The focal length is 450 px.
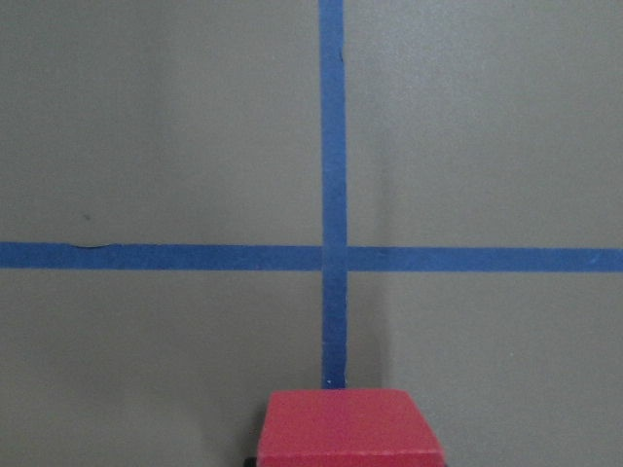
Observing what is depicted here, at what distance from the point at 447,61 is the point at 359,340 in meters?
0.121

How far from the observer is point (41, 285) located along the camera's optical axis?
174 millimetres

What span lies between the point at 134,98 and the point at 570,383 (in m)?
0.212

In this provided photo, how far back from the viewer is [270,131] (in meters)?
0.183

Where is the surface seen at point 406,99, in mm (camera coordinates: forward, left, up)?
(187, -39, 56)

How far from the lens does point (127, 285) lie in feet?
0.578

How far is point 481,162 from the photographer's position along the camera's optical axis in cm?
18.8

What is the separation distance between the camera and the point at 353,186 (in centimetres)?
18.4

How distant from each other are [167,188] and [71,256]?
0.045 meters

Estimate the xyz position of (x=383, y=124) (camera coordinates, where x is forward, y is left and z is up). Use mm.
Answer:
(186, -29, 46)

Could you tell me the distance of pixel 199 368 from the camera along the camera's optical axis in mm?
177

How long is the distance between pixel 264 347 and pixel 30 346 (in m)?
0.089

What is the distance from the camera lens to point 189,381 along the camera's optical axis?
0.176m

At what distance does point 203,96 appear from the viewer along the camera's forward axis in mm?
181

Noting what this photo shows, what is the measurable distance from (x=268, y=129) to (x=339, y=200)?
0.041 m

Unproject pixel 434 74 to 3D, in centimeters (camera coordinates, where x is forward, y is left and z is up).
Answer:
(18.8, -5.1, 6.7)

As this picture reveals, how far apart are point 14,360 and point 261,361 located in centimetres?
9.4

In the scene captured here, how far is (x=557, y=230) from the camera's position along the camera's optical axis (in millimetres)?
189
